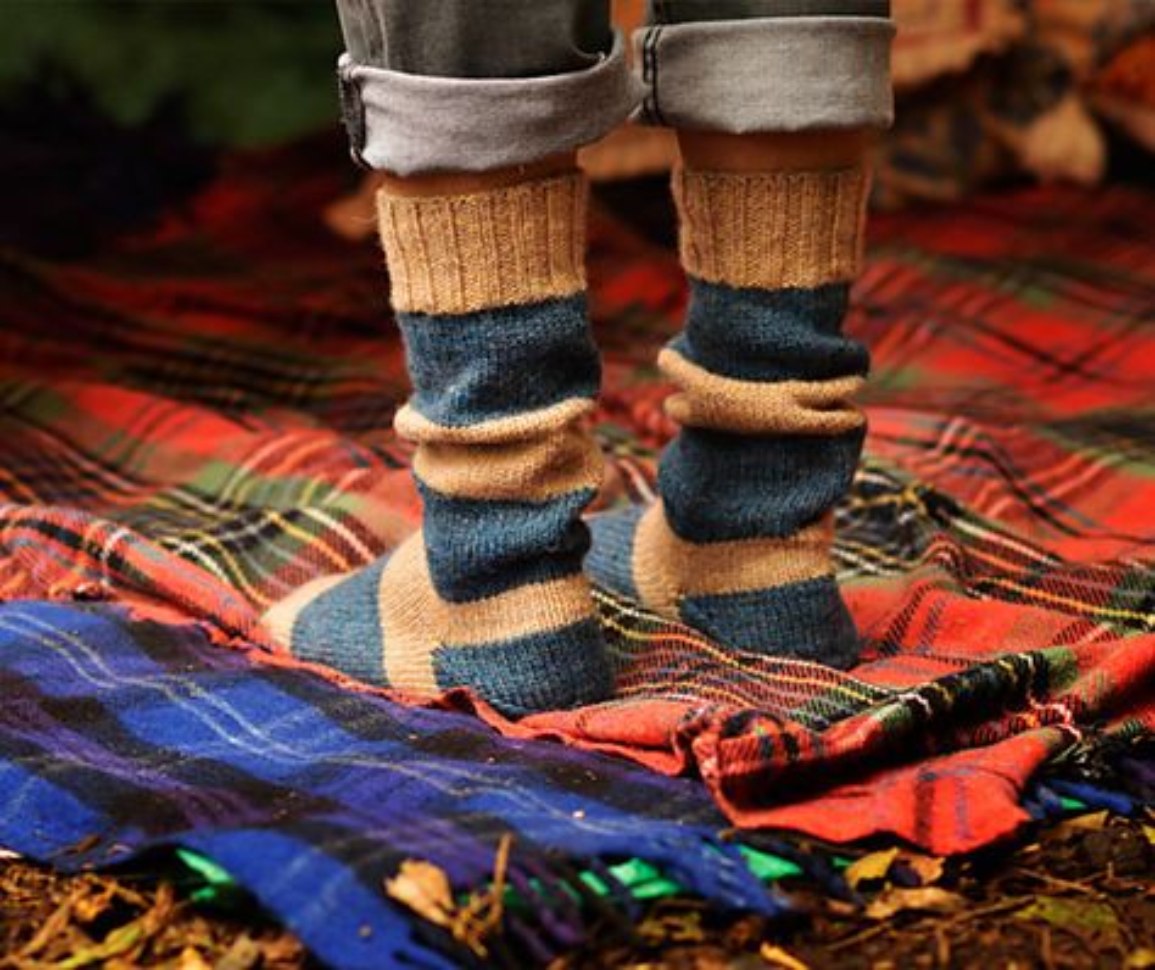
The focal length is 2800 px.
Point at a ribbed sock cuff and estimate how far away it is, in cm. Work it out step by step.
Location: (486, 247)
Opposite edges: (386, 259), (583, 232)
Span in the image = √((583 - 386)² + (259 - 232)²) = 199 px
True span ≈ 9.5 cm
Depth = focal length · true span / span in the image = 2800 · 9.5 / 199 = 133.7 cm
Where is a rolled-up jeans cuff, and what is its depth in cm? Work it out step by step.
Location: (481, 115)
Opposite edges: (347, 125), (639, 103)
Span in the image = √((639 - 347)² + (125 - 103)²) = 293 px
True span ≈ 13.7 cm
Depth = focal length · true span / span in the image = 2800 · 13.7 / 293 = 130.9 cm
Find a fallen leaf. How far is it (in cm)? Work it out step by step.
Location: (1073, 915)
Opposite edges: (1019, 910), (1117, 920)
Span in the image = √((1117 - 1019)² + (920 - 910)²) = 99 px
True span ≈ 4.3 cm
Depth = focal length · true span / span in the image = 2800 · 4.3 / 99 = 121.6 cm
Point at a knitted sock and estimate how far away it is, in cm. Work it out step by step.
Location: (481, 464)
Opposite edges: (461, 683), (510, 191)
Span in the image = √((510 - 461)² + (683 - 191)²) = 494 px
True span ≈ 24.1 cm
Depth = focal length · true span / span in the image = 2800 · 24.1 / 494 = 136.6 cm
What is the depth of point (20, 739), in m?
1.35
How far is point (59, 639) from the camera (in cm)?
148.6
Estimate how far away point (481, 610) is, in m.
1.40
